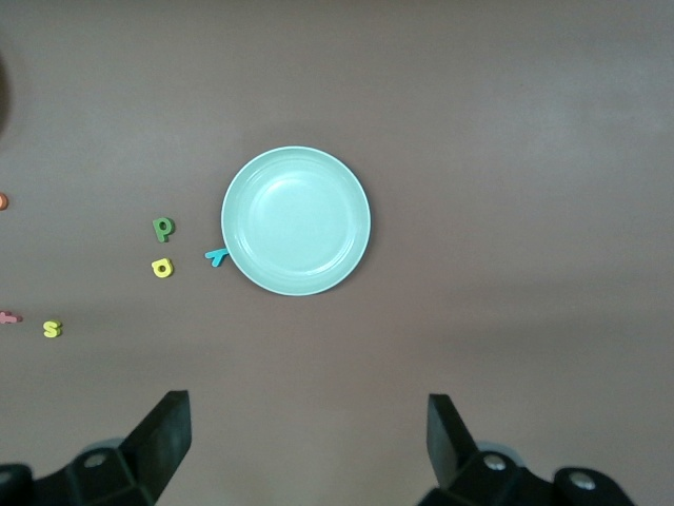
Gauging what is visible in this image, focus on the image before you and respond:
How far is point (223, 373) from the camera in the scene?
0.600 meters

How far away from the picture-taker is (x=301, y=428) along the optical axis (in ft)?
2.002

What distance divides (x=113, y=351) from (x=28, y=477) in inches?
21.67

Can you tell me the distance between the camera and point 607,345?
0.582 meters

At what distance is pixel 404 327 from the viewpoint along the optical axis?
0.583 m

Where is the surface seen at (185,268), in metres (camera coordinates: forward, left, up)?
(0.578, 0.218, -0.019)

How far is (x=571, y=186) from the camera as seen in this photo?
550 mm

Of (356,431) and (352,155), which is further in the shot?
(356,431)

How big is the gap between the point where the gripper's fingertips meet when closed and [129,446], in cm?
7.0

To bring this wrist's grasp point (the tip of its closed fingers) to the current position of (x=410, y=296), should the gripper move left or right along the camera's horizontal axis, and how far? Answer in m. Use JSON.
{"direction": "right", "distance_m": 0.111}

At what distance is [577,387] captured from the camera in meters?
0.592

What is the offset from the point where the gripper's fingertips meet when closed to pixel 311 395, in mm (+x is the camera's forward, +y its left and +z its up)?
(438, 31, -149)

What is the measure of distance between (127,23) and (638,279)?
2.549 feet

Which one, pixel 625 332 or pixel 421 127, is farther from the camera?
pixel 625 332

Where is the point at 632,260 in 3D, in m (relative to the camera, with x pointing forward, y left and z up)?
(0.564, -0.409, -0.009)

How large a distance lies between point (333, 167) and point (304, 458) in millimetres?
435

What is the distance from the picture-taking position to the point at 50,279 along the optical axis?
584 mm

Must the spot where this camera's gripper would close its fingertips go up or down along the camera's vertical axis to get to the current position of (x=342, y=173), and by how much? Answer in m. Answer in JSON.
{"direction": "up", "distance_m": 0.166}

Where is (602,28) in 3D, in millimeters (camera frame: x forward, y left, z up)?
(522, -341, 292)

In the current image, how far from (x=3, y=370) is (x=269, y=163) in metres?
0.509

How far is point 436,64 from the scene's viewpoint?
1.742ft

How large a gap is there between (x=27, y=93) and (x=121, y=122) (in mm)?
131

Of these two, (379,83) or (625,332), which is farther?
(625,332)

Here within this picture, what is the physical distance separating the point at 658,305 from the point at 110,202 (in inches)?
30.96

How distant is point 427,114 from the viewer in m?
0.540
